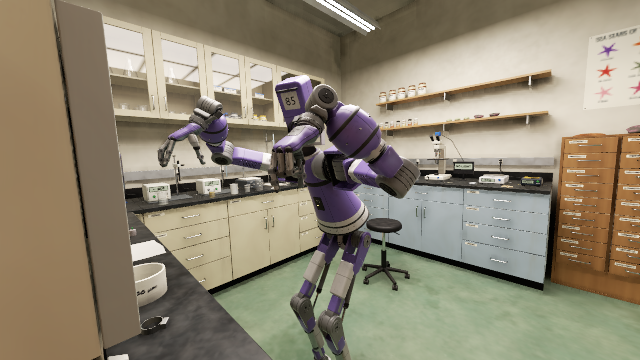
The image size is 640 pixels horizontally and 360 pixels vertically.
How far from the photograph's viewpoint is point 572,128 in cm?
218.8

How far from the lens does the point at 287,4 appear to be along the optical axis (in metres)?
3.05

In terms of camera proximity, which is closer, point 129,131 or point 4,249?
point 4,249

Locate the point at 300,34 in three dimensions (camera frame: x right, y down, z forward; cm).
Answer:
(-27.8, -207.3, 336.9)

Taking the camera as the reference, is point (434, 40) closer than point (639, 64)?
No

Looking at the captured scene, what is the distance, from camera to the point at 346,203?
1102mm

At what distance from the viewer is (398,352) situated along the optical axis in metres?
1.45

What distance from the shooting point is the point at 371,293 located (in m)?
2.06

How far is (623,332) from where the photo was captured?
1.54 m

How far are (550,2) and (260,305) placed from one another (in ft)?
12.40

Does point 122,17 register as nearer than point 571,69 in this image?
Yes

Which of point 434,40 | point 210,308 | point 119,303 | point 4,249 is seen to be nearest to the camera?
point 4,249

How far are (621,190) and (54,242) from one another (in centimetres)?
299.7

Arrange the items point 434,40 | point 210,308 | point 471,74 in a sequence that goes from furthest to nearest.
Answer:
1. point 434,40
2. point 471,74
3. point 210,308

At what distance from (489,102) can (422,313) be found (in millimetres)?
2314

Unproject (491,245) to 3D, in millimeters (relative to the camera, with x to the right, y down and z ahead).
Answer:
(1579, 603, 2177)

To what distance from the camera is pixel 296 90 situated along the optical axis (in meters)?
0.89

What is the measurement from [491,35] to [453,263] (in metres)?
2.47

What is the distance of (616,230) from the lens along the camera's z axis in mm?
1834

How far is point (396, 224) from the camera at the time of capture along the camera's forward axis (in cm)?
216.0

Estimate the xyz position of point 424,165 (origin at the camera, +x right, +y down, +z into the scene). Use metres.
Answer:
(1.404, -0.195, 3.177)

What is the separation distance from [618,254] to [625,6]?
6.538 feet

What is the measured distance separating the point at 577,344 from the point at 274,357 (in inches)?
73.68
